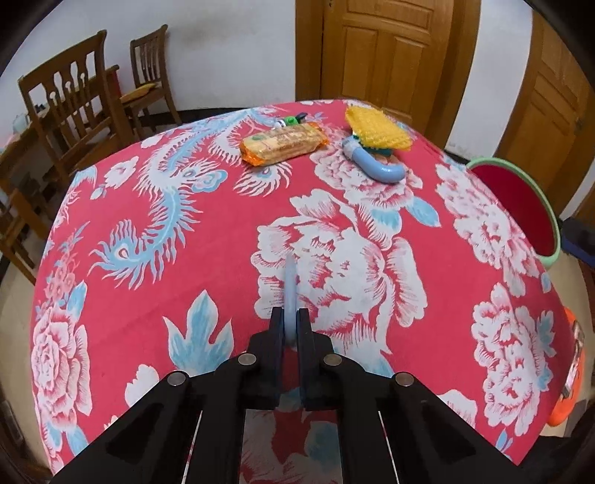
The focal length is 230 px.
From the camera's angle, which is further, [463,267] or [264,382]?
[463,267]

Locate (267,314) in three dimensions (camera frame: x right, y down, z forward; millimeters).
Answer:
(-15, 35, 135)

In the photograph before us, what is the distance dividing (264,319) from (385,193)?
156 millimetres

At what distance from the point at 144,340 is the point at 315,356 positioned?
4.50 inches

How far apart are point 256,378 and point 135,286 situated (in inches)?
5.05

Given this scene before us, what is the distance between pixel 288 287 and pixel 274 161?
0.138 m

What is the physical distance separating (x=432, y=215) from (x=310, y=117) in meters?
0.224

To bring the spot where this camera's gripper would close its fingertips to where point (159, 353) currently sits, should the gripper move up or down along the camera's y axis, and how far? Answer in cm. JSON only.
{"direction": "down", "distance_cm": 2.7}

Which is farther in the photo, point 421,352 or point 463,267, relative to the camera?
point 463,267

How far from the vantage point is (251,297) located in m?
0.141

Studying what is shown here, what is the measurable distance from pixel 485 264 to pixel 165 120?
2187 millimetres

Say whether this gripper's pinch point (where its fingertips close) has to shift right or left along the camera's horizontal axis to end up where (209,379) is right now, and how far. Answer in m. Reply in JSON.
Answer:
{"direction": "left", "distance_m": 0.030}

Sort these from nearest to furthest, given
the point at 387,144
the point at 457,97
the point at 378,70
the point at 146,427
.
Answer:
the point at 146,427 < the point at 387,144 < the point at 457,97 < the point at 378,70

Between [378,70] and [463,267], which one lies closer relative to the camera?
[463,267]

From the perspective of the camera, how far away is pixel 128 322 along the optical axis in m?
0.128

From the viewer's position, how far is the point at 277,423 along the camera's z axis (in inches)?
3.89

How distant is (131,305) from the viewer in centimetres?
13.5

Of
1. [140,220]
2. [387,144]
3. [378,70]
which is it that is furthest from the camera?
[378,70]

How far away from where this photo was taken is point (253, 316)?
0.134 m

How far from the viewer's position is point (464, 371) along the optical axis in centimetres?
10.7

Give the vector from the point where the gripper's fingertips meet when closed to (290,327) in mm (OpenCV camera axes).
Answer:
(-1, 4, -11)

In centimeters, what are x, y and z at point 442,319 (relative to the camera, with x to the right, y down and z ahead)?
(10.3, 4.4, 12.9)

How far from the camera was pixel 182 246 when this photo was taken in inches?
6.44

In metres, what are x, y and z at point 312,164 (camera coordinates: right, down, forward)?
(0.020, -0.093, 0.221)

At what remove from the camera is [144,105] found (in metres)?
1.021

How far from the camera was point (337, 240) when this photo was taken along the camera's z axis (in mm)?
166

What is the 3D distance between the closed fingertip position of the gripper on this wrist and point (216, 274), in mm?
59
